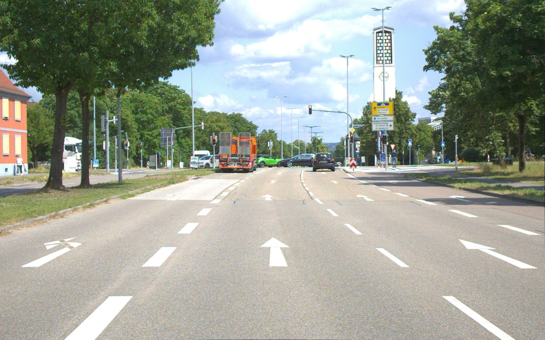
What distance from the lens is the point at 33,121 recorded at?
78.4 meters

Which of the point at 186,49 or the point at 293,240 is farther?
the point at 186,49

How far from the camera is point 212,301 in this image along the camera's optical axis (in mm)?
9981

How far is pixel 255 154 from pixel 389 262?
62325mm

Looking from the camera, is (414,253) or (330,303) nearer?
(330,303)

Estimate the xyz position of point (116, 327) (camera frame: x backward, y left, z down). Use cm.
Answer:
(-857, 136, 141)

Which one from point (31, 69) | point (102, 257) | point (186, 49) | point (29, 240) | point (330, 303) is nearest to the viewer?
point (330, 303)

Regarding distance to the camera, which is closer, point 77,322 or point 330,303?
point 77,322

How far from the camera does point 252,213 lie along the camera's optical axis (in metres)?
25.5

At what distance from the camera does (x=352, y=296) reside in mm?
10515

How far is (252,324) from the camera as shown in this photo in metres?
8.69

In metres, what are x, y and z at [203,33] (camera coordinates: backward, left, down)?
(-37.47, 2.57, -5.09)

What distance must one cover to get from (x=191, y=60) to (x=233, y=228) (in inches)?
812

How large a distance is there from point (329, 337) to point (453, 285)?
12.7 ft

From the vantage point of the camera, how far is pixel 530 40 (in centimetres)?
4679

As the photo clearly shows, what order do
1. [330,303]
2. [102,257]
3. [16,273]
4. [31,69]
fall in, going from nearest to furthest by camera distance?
[330,303]
[16,273]
[102,257]
[31,69]

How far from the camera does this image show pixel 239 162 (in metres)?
76.4

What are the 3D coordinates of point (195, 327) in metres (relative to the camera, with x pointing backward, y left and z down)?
(-8.62, 0.67, 1.42)

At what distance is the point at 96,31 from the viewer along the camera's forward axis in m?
36.6

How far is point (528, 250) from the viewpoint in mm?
16367

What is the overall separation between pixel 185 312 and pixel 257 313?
69 centimetres

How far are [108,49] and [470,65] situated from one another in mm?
27094

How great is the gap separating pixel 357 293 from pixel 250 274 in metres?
2.11
